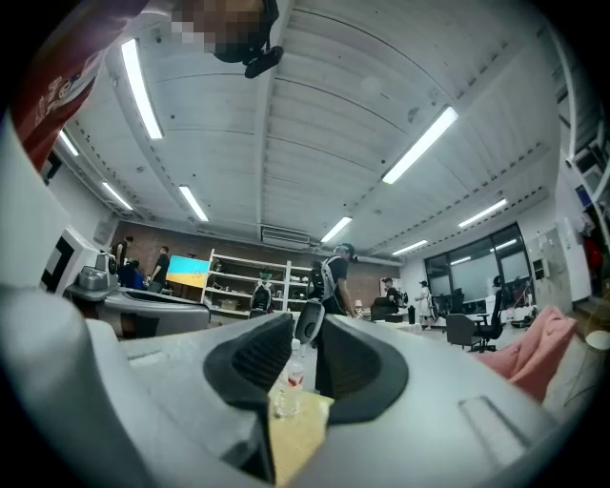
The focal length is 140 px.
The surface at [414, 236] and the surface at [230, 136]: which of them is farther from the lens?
the surface at [414, 236]

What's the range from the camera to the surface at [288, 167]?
around 2.00 meters

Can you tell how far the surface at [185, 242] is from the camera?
around 3.36 meters

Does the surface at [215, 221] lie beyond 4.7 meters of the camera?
no

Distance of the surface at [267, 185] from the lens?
around 2.37 meters

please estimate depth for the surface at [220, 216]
around 3.31 meters

